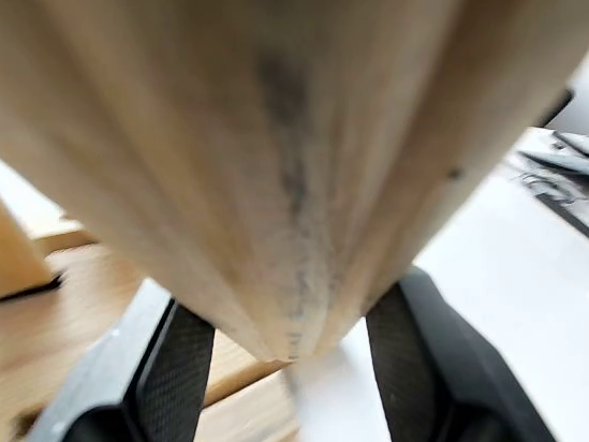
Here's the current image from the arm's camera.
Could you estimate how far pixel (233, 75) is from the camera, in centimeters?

3.6 centimeters

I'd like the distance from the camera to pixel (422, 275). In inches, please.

2.9 inches

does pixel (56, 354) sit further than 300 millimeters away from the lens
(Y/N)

N

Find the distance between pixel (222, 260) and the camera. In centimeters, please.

5.9 centimeters

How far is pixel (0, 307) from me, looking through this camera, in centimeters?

17.9 centimeters

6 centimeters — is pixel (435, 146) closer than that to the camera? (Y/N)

Y

